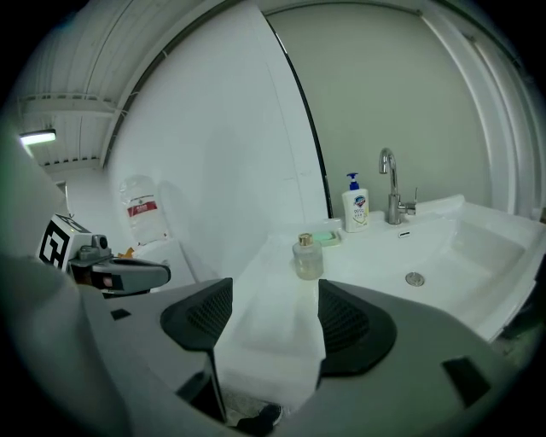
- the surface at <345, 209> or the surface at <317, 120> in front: surface at <345, 209>
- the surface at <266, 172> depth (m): 0.535
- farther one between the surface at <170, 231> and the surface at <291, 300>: surface at <170, 231>
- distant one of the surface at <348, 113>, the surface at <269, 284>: surface at <348, 113>
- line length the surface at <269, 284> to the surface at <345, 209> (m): 0.345
